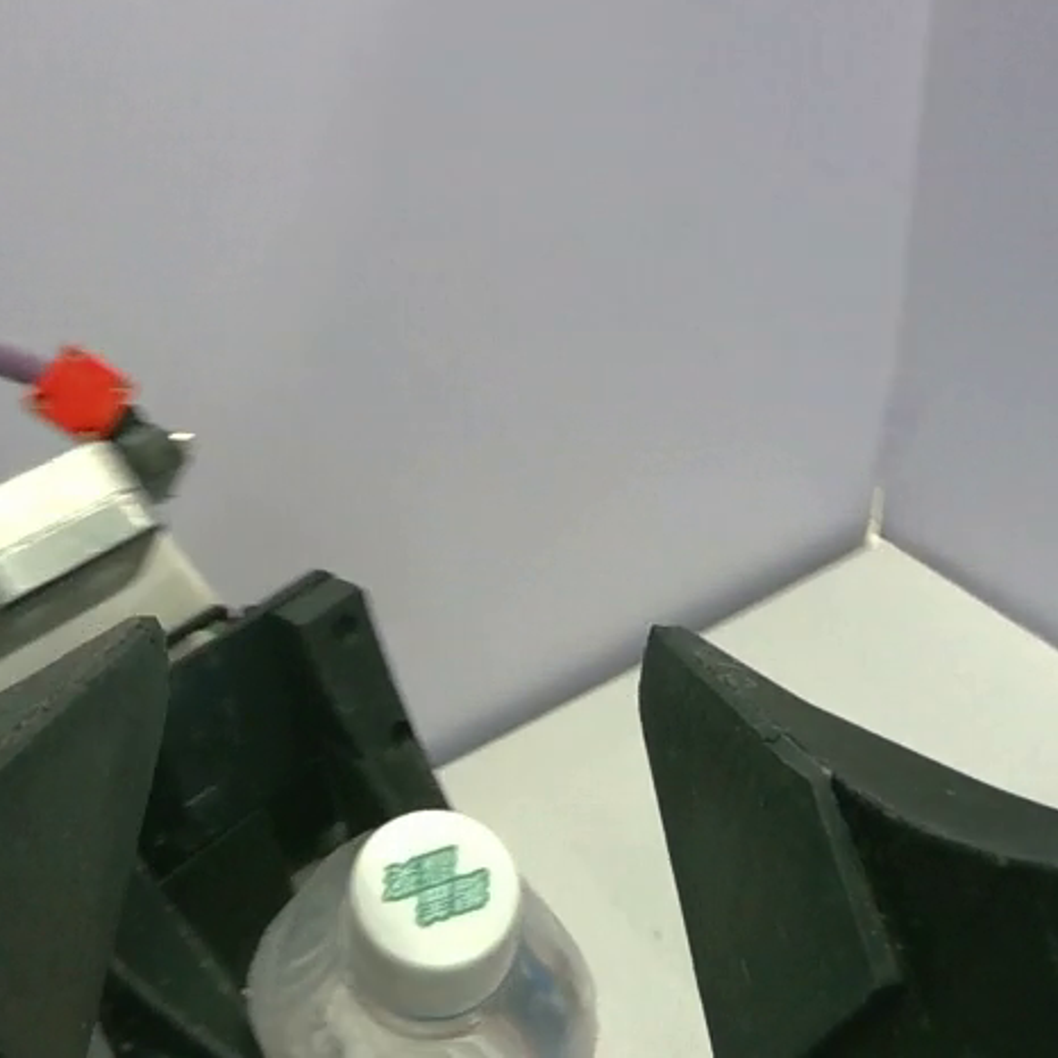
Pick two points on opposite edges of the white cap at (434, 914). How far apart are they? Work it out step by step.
Physical size ~ 2.9 cm
Opposite edges: (346, 914), (518, 914)
Size in pixels = 518 - 346 = 172 px
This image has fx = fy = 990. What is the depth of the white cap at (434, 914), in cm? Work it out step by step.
Depth = focal length * physical size / size in pixels = 990 * 2.9 / 172 = 16.7 cm
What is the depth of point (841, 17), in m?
0.699
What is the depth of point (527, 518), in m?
0.789
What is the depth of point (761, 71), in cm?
68.9
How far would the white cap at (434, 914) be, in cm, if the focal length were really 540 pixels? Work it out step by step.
Depth = focal length * physical size / size in pixels = 540 * 2.9 / 172 = 9.1 cm
